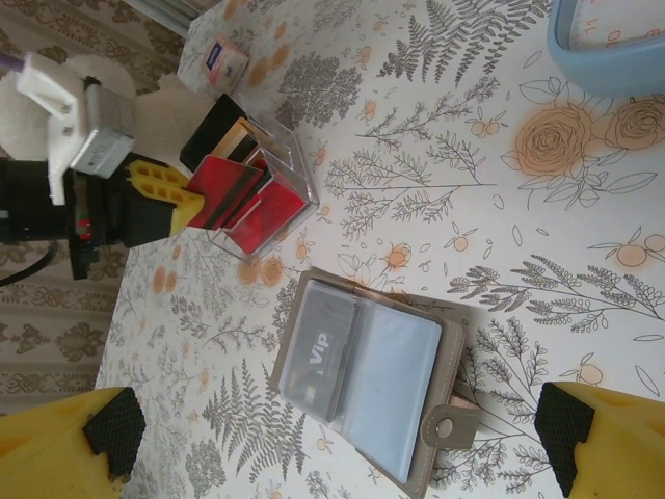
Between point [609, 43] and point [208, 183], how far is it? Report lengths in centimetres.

Approx. 28.0 cm

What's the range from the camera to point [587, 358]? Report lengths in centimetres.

Approx. 19.6 cm

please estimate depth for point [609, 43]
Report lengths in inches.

Approx. 7.4 in

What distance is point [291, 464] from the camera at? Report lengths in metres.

Approx. 0.316 m

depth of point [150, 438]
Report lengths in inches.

Approx. 19.1 in

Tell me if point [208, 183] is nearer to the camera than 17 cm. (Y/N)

N

